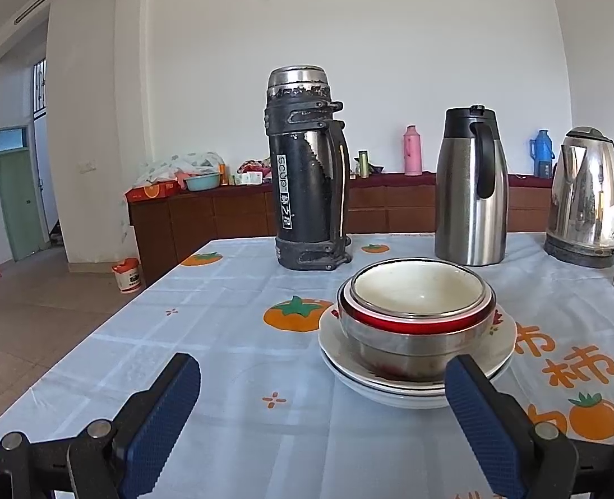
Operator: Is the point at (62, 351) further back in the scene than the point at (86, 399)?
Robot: Yep.
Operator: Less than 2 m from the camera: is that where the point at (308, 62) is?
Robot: Nope.
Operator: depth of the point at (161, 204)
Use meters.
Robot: ~2.44 m.
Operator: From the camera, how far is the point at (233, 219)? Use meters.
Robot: ~2.38 m.
